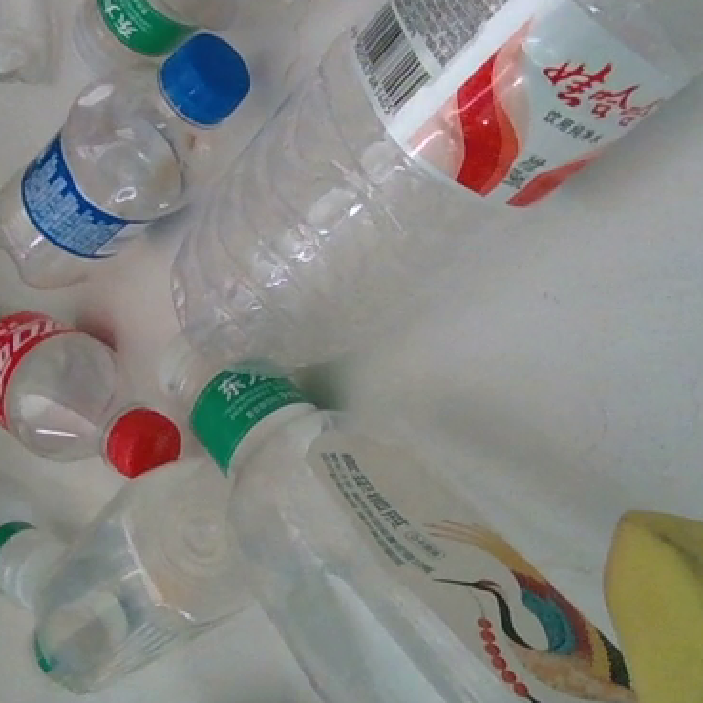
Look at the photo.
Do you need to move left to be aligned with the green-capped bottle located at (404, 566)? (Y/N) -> N
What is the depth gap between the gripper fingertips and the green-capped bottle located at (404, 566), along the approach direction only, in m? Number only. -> 0.076
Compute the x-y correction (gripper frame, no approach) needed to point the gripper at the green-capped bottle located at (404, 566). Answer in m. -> right: 0.040, then down: 0.088
